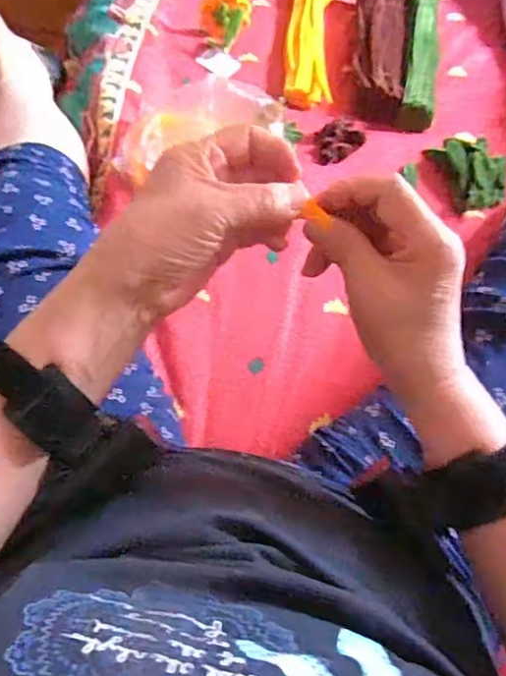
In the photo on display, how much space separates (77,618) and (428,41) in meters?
0.903

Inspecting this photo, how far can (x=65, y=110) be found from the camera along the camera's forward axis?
0.812 meters

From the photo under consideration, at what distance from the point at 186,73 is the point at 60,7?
3.011 feet

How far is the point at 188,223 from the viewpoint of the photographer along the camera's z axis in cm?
29.2

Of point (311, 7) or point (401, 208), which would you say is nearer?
point (401, 208)

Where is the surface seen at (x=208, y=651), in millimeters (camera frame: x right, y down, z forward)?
(-16, 115, 200)

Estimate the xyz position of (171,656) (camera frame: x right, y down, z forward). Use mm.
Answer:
(-28, 110, 188)

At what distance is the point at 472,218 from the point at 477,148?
10.0 centimetres

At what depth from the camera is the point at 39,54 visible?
849 mm

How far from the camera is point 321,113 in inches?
32.48

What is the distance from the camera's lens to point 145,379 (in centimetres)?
52.2

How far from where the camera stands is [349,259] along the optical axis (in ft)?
1.047

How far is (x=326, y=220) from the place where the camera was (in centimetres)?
31.8

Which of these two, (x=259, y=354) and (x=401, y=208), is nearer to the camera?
(x=401, y=208)

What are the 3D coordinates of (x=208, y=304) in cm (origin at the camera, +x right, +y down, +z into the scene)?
(-5.2, -3.8, 65.8)

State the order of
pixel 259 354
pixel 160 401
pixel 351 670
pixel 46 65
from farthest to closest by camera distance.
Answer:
pixel 46 65 > pixel 259 354 > pixel 160 401 > pixel 351 670

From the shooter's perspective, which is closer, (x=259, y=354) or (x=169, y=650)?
(x=169, y=650)

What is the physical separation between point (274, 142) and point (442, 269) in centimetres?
11.3

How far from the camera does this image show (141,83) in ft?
2.673

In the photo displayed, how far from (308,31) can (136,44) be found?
0.257m

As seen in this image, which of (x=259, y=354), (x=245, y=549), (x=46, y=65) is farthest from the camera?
(x=46, y=65)

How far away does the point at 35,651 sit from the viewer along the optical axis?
0.569ft

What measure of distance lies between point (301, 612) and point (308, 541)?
0.164 ft
